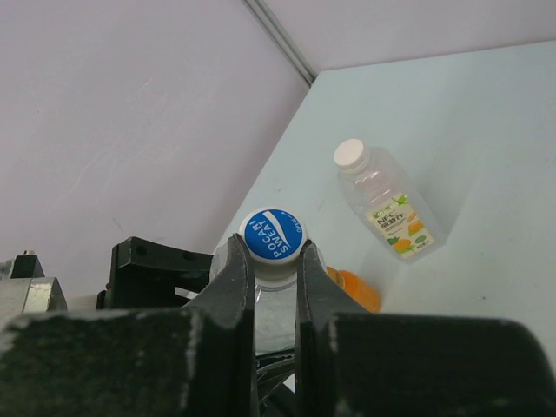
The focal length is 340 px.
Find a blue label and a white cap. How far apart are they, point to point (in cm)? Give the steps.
Blue label: pixel (273, 230), depth ≈ 13.6 cm
White cap: pixel (352, 152), depth ≈ 38.6 cm
Offset across the image ≈ 11.1 cm
Depth offset = 38.6 − 13.6 = 25.0 cm
Distance = √(offset across the image² + depth offset²) = √(11.1² + 25.0²) = 27.4 cm
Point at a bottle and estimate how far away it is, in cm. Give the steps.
Pixel: (379, 191)
Edge pixels: (358, 216), (410, 182)
Apparent span = √((410 − 358)² + (216 − 182)²) = 62 px
Actual span ≈ 7.4 cm
Depth = focal length × actual span / apparent span = 340 × 7.4 / 62 = 40.6 cm
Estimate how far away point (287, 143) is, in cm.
87.0
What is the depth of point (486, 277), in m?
0.445
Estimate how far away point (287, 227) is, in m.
0.137
